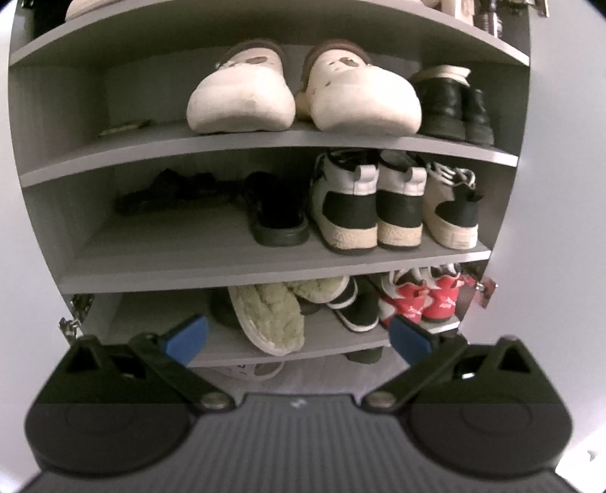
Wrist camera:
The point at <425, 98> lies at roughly 35 cm from the camera.
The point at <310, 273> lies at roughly 41 cm from the camera.
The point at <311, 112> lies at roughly 28 cm from the camera.
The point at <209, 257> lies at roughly 42 cm from the camera.
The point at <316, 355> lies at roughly 50 cm from the camera.
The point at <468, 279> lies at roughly 51 cm from the camera.
